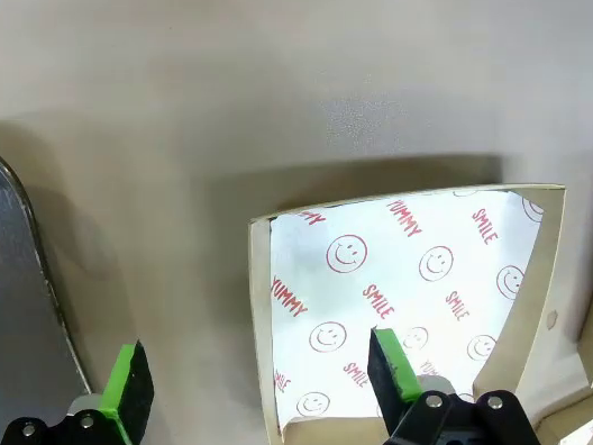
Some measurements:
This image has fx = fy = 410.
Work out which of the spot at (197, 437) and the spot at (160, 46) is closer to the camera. the spot at (160, 46)
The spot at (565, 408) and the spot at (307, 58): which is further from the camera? the spot at (565, 408)
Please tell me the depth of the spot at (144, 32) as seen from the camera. around 0.133 m
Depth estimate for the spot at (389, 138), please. around 0.163 m
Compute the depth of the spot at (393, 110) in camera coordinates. around 0.160 m
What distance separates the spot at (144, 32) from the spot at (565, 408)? around 0.386 m
